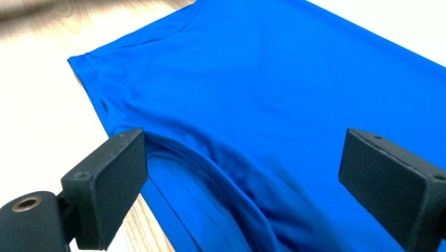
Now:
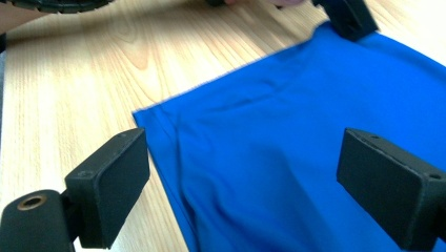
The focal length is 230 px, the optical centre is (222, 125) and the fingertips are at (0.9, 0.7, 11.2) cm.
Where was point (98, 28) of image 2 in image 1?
[40, 10]
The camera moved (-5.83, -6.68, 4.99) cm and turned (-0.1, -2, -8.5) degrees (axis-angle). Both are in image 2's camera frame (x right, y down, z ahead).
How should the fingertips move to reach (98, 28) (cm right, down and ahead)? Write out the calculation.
In image 1: (40, 10)
Lens distortion: small
Corrected for the turn = (40, 10) rotated by (0.1, 2, 8.5) degrees = (71, -12)
Disparity in y = -12 − 28 = -40 px
Pixels from centre = -12 − 125 = -137 px
Depth = (focal length × move down − pixels from centre × move ahead) / disparity = (230 × (-6.68) − (-137) × 4.99) / (-40) = (-1536.4 − (-683.63)) / (-40) = -852.77 / (-40) = 21.3 cm
Right of the camera ≈ -11.6 cm
Down from the camera ≈ -9.2 cm
From the fingertips = (right, down, depth) − fingertips = (-11.6, -9.2, 21.3) − (0.9, 0.7, 11.2) = (-12.5, -9.9, 10.1) cm
Would closing now pinch that exact spot? no
